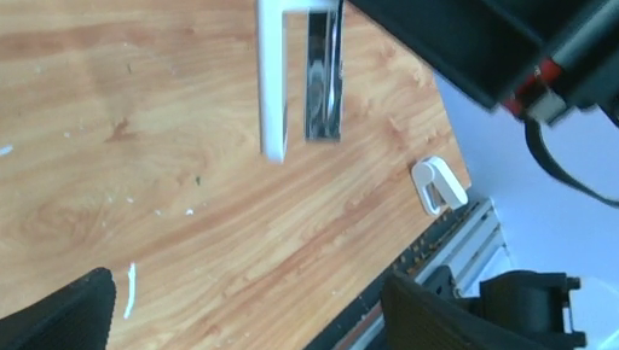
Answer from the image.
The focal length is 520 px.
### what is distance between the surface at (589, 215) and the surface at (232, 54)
Approx. 554 mm

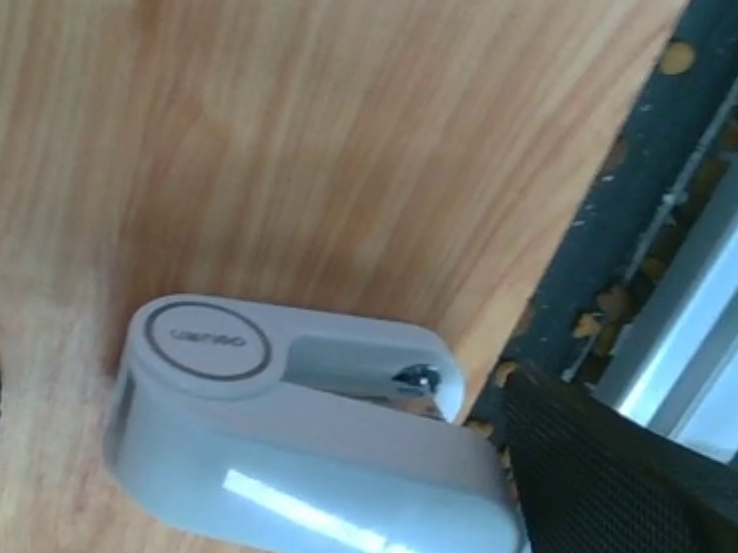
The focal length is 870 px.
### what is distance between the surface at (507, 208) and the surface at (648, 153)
Approx. 43 mm

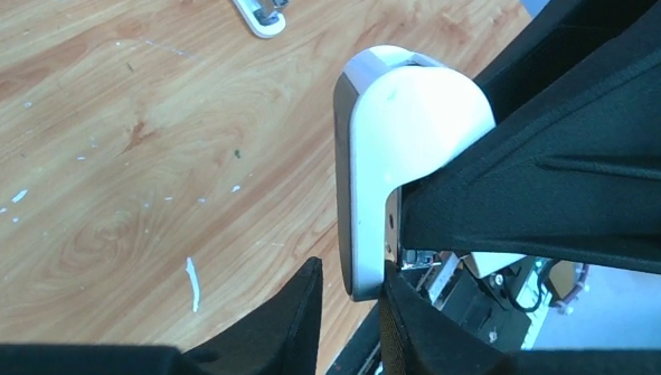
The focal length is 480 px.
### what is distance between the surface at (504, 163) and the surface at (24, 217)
Approx. 261 mm

